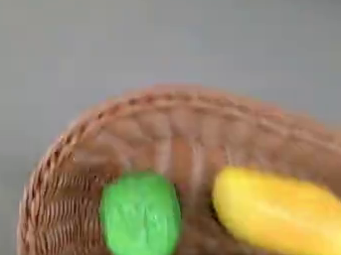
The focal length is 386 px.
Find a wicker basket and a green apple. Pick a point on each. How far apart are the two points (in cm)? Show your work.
Wicker basket: at (34, 228), depth ≈ 29.8 cm
Green apple: at (140, 219), depth ≈ 28.3 cm
Difference across the image ≈ 8.3 cm
Depth difference = 29.8 - 28.3 = 1.5 cm
Total distance = sqrt(difference across the image^2 + depth difference^2) = sqrt(8.3^2 + 1.5^2) = 8.4 cm
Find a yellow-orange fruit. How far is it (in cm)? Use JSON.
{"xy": [284, 215], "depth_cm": 28.8}
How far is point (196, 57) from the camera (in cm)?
35.0
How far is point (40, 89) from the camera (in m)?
0.359
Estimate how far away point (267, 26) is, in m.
0.346
